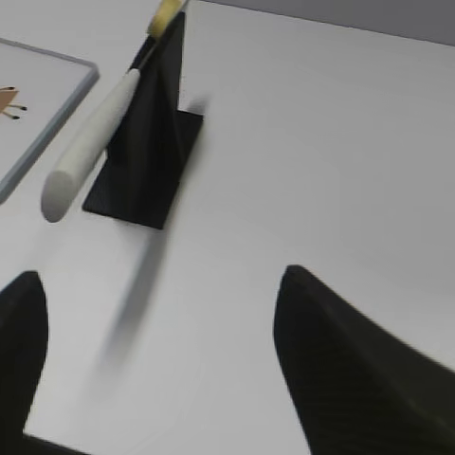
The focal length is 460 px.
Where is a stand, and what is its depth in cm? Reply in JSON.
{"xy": [149, 142], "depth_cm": 41.5}
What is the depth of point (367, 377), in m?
0.079
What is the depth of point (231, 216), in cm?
43.9
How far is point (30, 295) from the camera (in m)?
0.107
